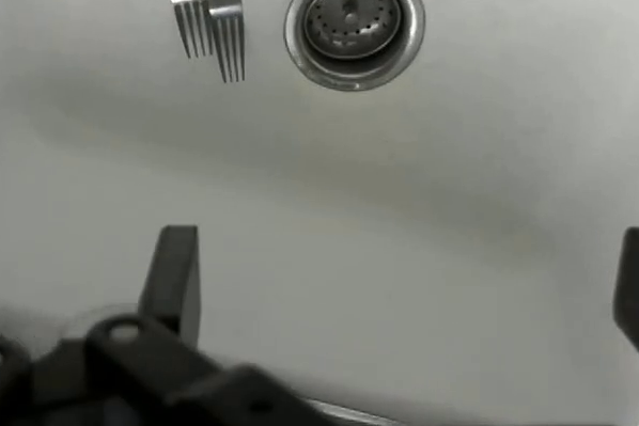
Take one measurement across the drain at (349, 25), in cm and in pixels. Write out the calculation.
Real size: about 11.2 cm
Edge pixels: (285, 25), (422, 25)
Apparent size = 422 - 285 = 137 px
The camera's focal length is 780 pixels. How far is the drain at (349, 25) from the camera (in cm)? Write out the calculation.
Depth = focal length * real size / apparent size = 780 * 11.2 / 137 = 63.8 cm
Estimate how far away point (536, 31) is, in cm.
64.0
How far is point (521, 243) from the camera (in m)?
0.742
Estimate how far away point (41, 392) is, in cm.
11.0
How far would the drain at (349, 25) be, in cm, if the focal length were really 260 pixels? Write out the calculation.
Depth = focal length * real size / apparent size = 260 * 11.2 / 137 = 21.3 cm
